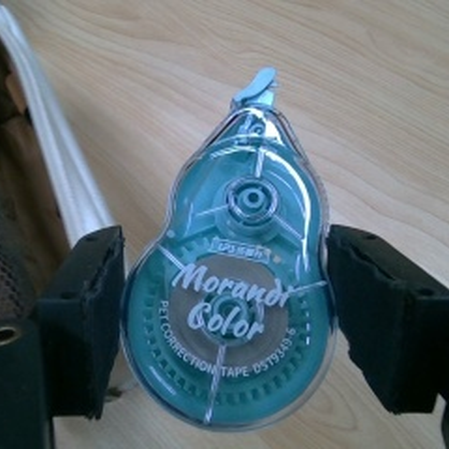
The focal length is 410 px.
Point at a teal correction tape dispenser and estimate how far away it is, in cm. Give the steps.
Position in the image: (231, 318)
Edges: (143, 257), (324, 243)
Span in pixels = sqrt((324 - 143)^2 + (257 - 243)^2) = 182 px
Physical span: about 4.1 cm
Depth = focal length * physical span / span in pixels = 410 * 4.1 / 182 = 9.2 cm
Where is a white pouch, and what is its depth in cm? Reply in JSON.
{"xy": [73, 212], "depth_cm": 15.0}
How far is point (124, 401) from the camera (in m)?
0.219
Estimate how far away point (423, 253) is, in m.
0.237
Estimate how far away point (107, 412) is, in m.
0.218
